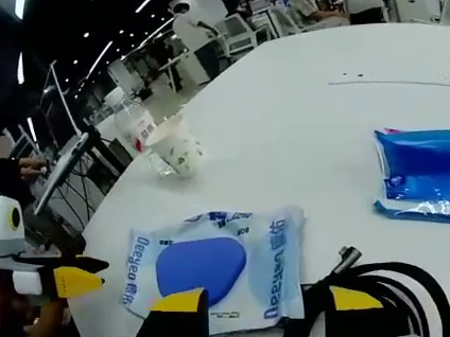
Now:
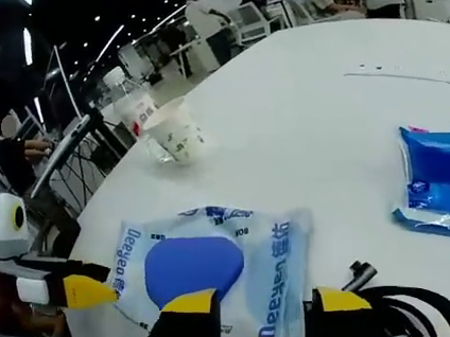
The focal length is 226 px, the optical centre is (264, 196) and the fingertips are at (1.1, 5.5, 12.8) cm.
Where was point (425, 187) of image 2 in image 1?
[401, 180]
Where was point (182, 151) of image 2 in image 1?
[182, 164]
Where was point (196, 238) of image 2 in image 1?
[203, 240]
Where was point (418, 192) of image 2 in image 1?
[396, 185]
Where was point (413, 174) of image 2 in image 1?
[390, 170]
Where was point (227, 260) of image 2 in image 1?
[231, 256]
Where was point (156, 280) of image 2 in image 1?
[167, 281]
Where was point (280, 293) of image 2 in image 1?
[280, 279]
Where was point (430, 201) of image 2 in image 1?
[407, 192]
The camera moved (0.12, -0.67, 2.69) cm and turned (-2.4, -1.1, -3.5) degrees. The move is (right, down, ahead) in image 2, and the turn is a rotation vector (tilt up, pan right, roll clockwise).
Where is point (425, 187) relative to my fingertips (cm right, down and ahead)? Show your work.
Same point in image 1: (401, 180)
Lens distortion: too large to triangulate
Depth ≈ 14.0 cm
Right of the camera ≈ 12.2 cm
Down from the camera ≈ -0.7 cm
Offset = (right, down, depth) − fingertips = (12.2, -0.7, 14.0) − (1.1, 5.5, 12.8) = (11.1, -6.2, 1.2) cm
Is that point where the fingertips would close? no
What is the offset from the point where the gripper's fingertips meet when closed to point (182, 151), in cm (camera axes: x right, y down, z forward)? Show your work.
Same point in image 1: (182, 164)
Lens distortion: small
Without the rotation = (182, 164) rotated by (2.4, 1.1, 3.5) degrees = (189, 150)
Shift in x = 189 − 182 = 7 px, too small to triangulate
Depth ≈ 27.2 cm
Right of the camera ≈ -10.6 cm
Down from the camera ≈ -5.9 cm
Offset = (right, down, depth) − fingertips = (-10.6, -5.9, 27.2) − (1.1, 5.5, 12.8) = (-11.7, -11.4, 14.4) cm
Is that point where the fingertips would close? no
